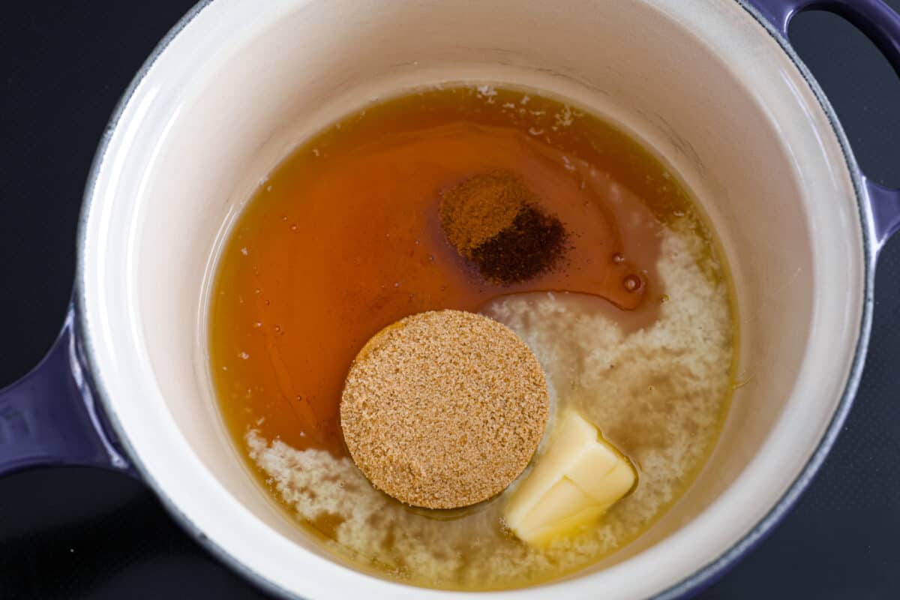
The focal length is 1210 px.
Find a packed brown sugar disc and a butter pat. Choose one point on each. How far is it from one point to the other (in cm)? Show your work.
Packed brown sugar disc: at (445, 409), depth ≈ 41.1 cm
Butter pat: at (568, 484), depth ≈ 40.2 cm
Offset in the image plane ≈ 4.8 cm
Depth offset = 41.1 − 40.2 = 0.9 cm
Straight-line distance = √(offset in the image plane² + depth offset²) = √(4.8² + 0.9²) = 4.9 cm
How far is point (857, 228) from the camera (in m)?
0.364
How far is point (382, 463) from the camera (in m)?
0.409
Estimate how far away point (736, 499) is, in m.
0.350
